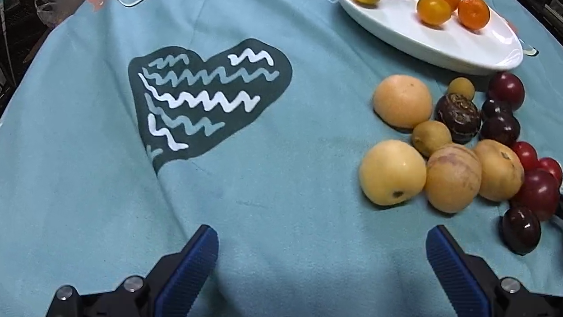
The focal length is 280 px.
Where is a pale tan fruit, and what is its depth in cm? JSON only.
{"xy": [392, 171], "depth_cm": 14.8}
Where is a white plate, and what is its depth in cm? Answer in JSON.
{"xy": [430, 47], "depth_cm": 21.2}
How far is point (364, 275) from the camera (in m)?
0.134
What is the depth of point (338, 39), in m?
0.250
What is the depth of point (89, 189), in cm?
13.7
